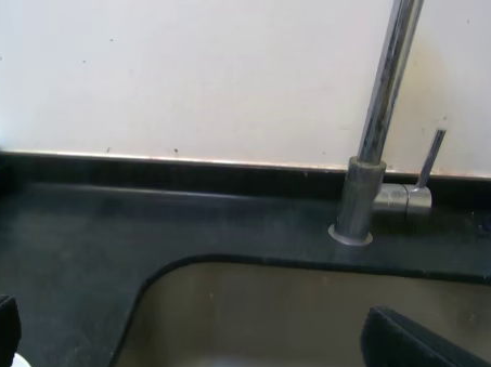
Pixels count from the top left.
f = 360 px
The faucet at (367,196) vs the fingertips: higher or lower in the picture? higher
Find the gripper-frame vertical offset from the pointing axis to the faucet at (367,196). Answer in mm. down by 100 millimeters
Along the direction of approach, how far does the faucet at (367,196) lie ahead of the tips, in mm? 256 millimeters
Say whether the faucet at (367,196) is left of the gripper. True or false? false
